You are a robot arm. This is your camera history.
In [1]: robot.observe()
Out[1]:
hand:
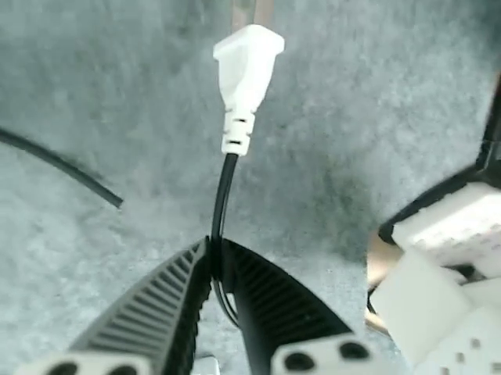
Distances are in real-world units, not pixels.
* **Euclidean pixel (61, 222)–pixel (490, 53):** 22.5 centimetres.
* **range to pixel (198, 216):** 18.6 centimetres.
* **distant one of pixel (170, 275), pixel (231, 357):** Pixel (231, 357).
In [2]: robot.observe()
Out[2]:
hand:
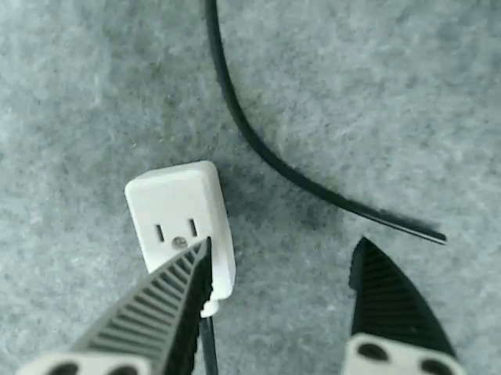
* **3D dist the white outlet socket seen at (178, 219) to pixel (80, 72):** 6.8 centimetres.
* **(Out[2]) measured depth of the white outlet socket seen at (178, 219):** 12.8 centimetres.
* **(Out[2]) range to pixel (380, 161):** 12.8 centimetres.
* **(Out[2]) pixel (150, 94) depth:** 13.4 centimetres.
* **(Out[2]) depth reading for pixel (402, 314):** 8.6 centimetres.
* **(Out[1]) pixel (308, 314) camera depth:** 8.9 centimetres.
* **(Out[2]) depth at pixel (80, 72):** 13.6 centimetres.
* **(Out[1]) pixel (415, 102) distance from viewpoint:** 17.3 centimetres.
